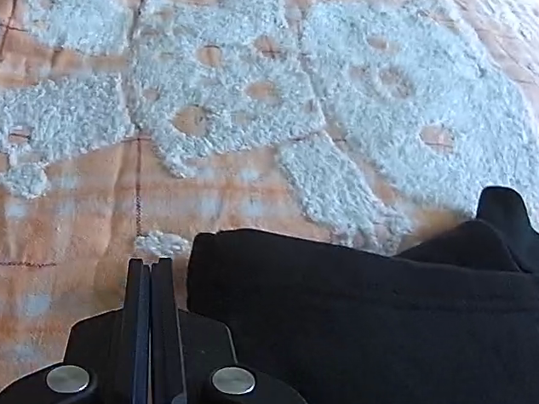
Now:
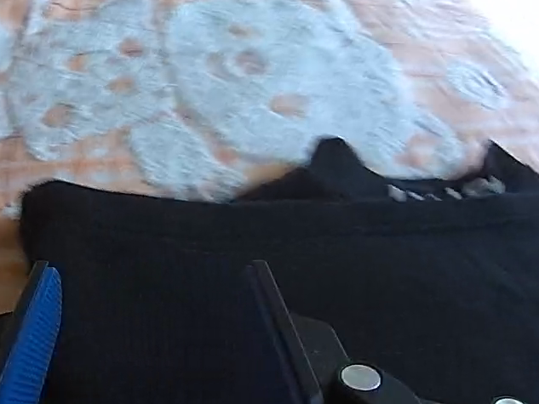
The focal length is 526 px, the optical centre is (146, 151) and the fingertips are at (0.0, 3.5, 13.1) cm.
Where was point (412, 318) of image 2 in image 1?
out of view
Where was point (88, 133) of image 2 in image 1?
[230, 147]
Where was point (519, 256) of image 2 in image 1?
out of view
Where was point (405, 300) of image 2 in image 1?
out of view
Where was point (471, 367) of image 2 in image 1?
out of view
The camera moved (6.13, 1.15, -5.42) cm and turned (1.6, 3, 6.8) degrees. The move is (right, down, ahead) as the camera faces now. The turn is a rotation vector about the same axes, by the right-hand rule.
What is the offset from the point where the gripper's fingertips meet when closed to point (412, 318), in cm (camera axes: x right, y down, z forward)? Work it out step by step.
Match in image 1: out of view, so can't triangulate
Depth by eye: about 20.4 cm
Right of the camera: about 11.8 cm
Down from the camera: about 7.5 cm
Offset = (right, down, depth) - fingertips = (11.8, 7.5, 20.4) - (0.0, 3.5, 13.1) = (11.8, 4.0, 7.3) cm
Between the fingers? no
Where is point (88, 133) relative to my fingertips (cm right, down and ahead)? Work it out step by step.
Match in image 1: (230, 147)
Lens distortion: small
Corrected for the turn = (230, 147) rotated by (-1.6, -3, -6.8) degrees = (202, 153)
Parallax in x = 202 - 88 = 114 px
Pixels from centre = 202 - 146 = 56 px
Depth = (focal length * move right - pixels from centre * move ahead) / parallax = (526 * 6.13 - 56 * (-5.42)) / 114 = (3224.38 - (-303.52)) / 114 = 3527.9 / 114 = 30.9 cm
Right of the camera = (x - centre x) * depth / focal length = (88 - 146) * 30.9 / 526 = -3.4 cm
Down from the camera = (y - centre y) * depth / focal length = (133 - 151) * 30.9 / 526 = -1.1 cm
Offset = (right, down, depth) - fingertips = (-3.4, -1.1, 30.9) - (0.0, 3.5, 13.1) = (-3.4, -4.6, 17.8) cm
Between the fingers? no
